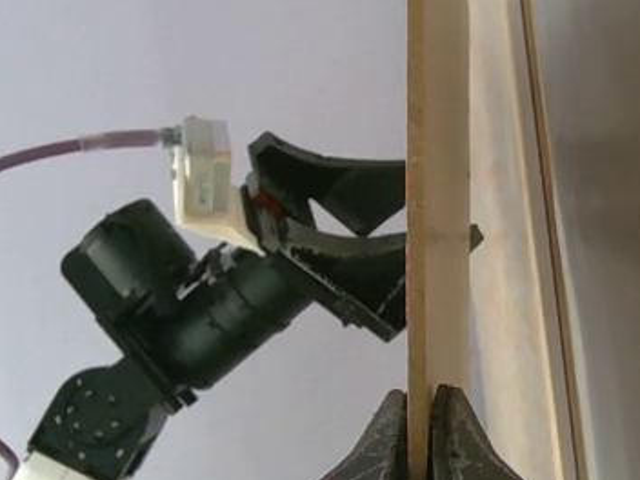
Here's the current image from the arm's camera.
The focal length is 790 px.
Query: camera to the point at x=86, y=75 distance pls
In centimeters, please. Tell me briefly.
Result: The camera is separated from the point at x=86, y=75 by 80.8 centimeters.
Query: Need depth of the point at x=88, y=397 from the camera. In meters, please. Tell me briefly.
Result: Along the camera's viewing axis, the point at x=88, y=397 is 0.491 meters out.
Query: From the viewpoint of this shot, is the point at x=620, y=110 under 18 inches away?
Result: Yes
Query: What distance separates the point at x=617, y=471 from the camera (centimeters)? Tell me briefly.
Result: Seen from the camera, the point at x=617, y=471 lies at a depth of 37.8 centimeters.
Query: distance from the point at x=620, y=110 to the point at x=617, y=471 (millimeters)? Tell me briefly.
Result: A string stretched from the point at x=620, y=110 to the point at x=617, y=471 would measure 183 millimeters.
